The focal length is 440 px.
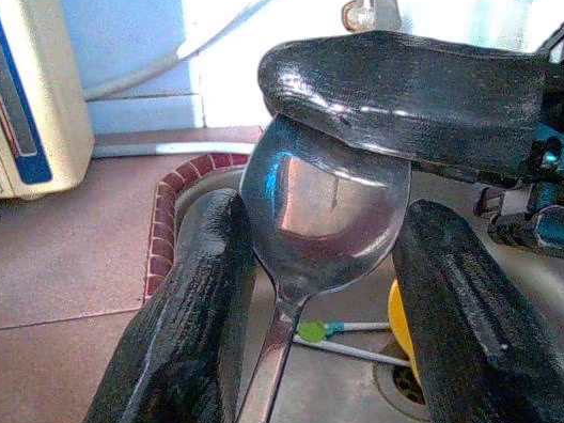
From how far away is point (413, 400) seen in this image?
0.350 meters

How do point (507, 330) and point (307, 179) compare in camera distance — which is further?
point (307, 179)

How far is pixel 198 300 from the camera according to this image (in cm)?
6.6

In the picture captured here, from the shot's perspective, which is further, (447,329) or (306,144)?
(306,144)

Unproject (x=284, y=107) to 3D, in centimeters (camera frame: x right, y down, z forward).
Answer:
(0.1, -2.7, 11.1)

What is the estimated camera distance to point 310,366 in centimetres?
37.6

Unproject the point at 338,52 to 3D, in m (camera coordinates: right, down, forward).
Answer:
(0.014, -0.039, 0.106)

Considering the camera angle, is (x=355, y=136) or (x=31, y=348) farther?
(x=31, y=348)

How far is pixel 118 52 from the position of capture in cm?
40.6

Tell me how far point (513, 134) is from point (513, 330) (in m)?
0.051

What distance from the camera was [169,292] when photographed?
0.068 metres

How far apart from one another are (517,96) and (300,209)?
0.056 m

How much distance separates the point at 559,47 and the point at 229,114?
37.6 centimetres

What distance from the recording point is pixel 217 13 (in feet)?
1.335

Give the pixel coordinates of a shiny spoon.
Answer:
[319, 207]

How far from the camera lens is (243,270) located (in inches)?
3.59

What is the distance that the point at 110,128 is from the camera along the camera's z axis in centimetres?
43.7

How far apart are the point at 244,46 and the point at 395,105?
36.3 centimetres
